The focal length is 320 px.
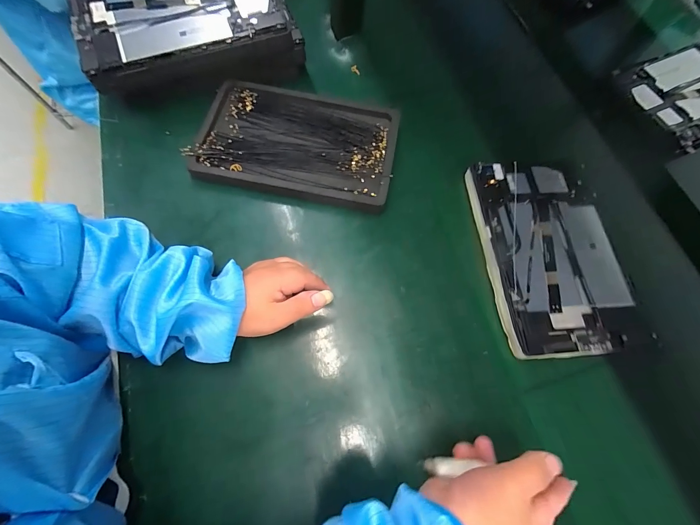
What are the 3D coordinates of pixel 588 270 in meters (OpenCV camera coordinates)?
(0.277, 0.009, 0.367)

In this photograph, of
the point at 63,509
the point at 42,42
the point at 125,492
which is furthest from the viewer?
the point at 42,42

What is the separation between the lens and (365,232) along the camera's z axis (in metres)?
0.381

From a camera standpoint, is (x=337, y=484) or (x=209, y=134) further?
(x=209, y=134)

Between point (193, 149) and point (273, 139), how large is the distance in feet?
0.326

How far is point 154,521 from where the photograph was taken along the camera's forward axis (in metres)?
0.271

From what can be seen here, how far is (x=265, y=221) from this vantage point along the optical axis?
1.271 ft

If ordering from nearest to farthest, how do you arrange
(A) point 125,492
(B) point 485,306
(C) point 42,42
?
(A) point 125,492 < (B) point 485,306 < (C) point 42,42

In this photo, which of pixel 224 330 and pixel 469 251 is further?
pixel 469 251

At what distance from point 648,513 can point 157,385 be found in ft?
1.713

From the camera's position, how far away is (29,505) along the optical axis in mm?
182

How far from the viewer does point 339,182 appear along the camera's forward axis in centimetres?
39.7

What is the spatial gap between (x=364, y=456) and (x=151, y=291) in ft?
0.802

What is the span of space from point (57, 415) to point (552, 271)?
462 millimetres

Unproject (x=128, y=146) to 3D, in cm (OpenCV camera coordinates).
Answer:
(-29.0, -15.2, 41.4)

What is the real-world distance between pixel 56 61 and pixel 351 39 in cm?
57.8

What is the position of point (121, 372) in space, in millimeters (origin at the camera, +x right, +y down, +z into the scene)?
(-230, 111, 319)

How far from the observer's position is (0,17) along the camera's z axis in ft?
1.816

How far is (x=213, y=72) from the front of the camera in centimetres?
41.2

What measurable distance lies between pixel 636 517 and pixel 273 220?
49.4 centimetres

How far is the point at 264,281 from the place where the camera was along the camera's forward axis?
294 millimetres

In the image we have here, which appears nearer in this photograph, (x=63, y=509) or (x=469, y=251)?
(x=63, y=509)

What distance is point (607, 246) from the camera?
1.230 feet
